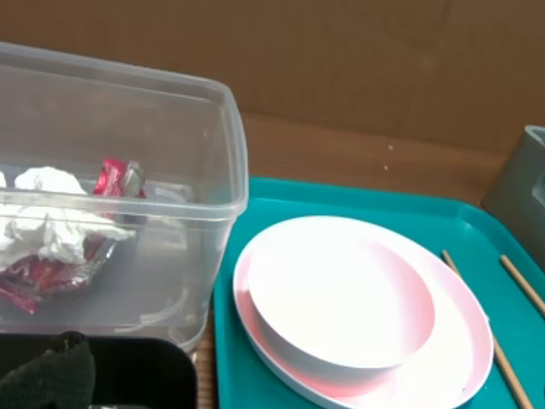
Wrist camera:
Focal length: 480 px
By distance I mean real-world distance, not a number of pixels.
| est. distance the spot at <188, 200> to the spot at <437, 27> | 39.2 centimetres. |
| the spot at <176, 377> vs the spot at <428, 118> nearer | The spot at <176, 377>. |
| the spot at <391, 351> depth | 28.6 centimetres. |
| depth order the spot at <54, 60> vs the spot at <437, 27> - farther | The spot at <437, 27>. |
